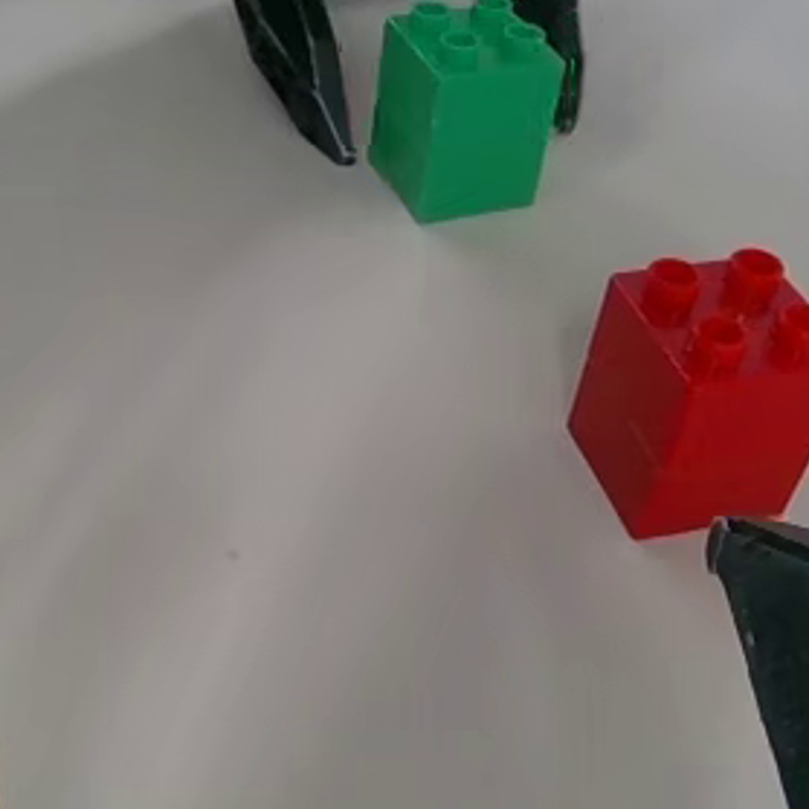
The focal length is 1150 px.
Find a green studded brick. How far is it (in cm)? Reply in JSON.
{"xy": [471, 79], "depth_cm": 25.2}
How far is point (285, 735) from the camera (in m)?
0.179
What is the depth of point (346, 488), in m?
0.215
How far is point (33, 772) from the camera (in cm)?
17.3
